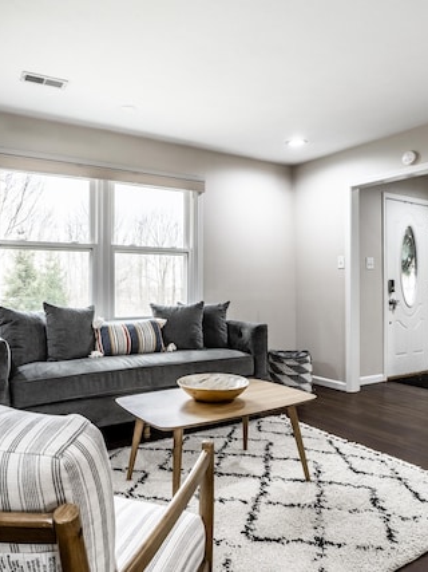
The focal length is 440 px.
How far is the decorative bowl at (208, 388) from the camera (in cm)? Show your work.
Edges: (176, 383), (249, 383)
Actual size ≈ 39.3 cm
Size in pixels = 249 − 176 = 73 px
Distance = focal length × actual size / size in pixels = 440 × 39.3 / 73 = 236.9 cm
